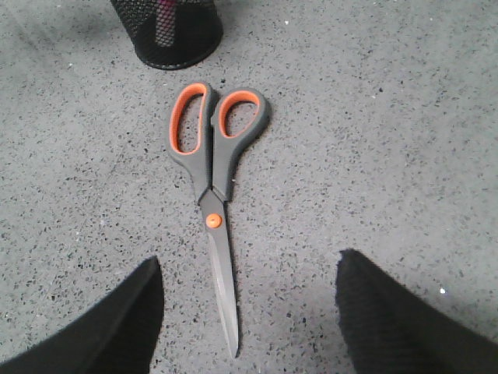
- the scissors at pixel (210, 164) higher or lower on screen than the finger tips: higher
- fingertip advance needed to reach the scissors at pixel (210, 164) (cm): 16
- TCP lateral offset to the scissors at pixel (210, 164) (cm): left 3
